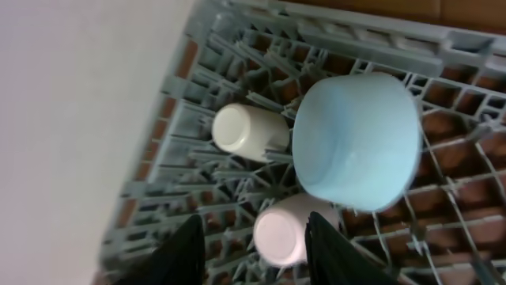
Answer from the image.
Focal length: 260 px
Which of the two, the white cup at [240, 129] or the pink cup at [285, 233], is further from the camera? The white cup is further.
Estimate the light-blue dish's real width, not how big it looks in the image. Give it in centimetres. 9.9 cm, roughly.
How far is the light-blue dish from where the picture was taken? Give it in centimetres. Roughly 17.4 cm from the viewpoint.
